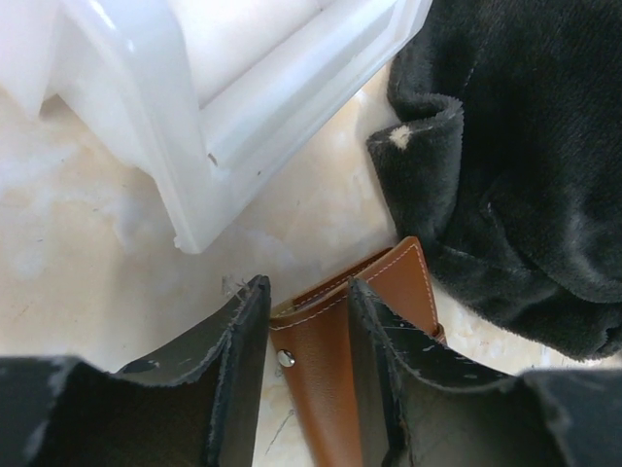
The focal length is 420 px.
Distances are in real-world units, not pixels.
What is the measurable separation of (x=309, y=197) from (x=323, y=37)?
6.6 centimetres

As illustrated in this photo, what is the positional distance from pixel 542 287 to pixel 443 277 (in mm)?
48

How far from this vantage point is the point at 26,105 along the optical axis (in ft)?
0.360

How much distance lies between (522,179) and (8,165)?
0.175 m

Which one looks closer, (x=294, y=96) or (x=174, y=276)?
(x=294, y=96)

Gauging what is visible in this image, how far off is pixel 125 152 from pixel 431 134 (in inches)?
4.47

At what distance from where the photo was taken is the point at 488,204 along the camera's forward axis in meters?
0.178

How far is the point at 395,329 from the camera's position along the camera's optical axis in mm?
97

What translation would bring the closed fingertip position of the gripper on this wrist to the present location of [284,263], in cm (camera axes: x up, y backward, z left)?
(0.8, -1.0, 0.8)

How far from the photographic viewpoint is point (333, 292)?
0.157 meters

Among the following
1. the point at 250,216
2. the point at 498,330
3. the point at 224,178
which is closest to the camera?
the point at 224,178

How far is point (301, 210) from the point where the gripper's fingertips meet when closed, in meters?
0.032

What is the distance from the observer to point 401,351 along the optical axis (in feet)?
0.273

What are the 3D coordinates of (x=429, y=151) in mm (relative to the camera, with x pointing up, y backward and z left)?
(33, -171, -48)

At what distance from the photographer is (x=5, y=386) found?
0.032 meters

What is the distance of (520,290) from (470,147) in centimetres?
7.0

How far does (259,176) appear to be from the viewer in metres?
0.117

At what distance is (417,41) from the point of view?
190 mm

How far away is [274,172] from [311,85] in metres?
0.026

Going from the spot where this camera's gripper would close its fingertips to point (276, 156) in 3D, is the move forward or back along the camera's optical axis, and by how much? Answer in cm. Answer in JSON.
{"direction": "back", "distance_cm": 3.1}

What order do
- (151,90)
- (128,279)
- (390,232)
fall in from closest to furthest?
(151,90), (128,279), (390,232)

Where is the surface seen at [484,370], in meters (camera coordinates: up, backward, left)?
(-0.024, -0.073, -0.030)

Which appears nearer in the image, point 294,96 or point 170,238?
point 294,96

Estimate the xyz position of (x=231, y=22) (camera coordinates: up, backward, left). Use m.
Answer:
(0.073, -0.145, 0.028)

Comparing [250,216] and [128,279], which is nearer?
[128,279]

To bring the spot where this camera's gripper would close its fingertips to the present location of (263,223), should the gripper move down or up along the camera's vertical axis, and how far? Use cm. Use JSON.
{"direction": "up", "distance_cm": 2.3}

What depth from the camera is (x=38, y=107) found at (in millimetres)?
110
